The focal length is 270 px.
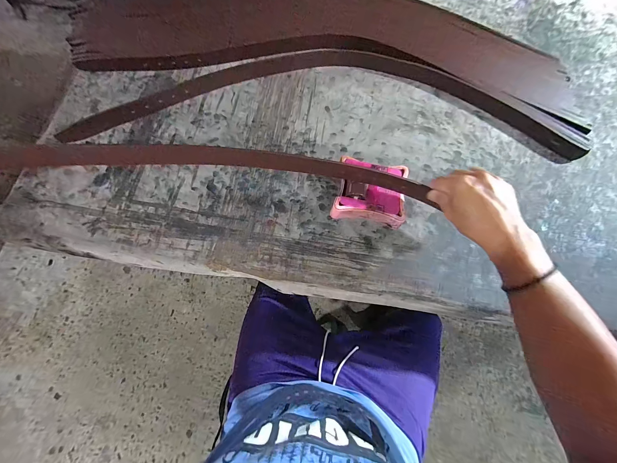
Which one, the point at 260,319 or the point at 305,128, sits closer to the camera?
the point at 305,128

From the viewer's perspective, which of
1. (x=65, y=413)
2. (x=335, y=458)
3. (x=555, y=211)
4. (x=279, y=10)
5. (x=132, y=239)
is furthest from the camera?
(x=65, y=413)

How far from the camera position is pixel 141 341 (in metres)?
1.10

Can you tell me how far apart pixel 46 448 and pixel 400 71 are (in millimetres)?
1653

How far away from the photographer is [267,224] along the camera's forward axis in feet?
1.45

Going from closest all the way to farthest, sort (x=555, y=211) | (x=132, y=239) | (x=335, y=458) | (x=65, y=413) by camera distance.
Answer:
(x=335, y=458) < (x=132, y=239) < (x=555, y=211) < (x=65, y=413)

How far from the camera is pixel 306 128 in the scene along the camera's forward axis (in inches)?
19.99

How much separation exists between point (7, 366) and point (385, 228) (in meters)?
1.54

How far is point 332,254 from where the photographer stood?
0.43m

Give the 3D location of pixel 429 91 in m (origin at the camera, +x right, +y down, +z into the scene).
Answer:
(0.251, -0.291, 0.553)

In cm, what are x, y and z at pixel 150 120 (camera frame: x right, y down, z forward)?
(-29.1, -20.3, 48.9)

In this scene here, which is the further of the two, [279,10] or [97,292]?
[97,292]

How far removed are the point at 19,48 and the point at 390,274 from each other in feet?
8.37

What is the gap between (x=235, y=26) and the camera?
651 millimetres

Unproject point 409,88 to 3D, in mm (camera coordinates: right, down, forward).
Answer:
(209, -296, 553)

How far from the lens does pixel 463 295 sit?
0.42 metres

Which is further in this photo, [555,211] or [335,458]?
[555,211]

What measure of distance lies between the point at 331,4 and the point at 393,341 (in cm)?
81.0

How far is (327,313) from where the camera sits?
1131 millimetres

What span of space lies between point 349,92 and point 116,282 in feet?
4.02

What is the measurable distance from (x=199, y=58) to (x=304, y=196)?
1.170ft

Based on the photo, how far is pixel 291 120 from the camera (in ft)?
1.68

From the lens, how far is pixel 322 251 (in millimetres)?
430
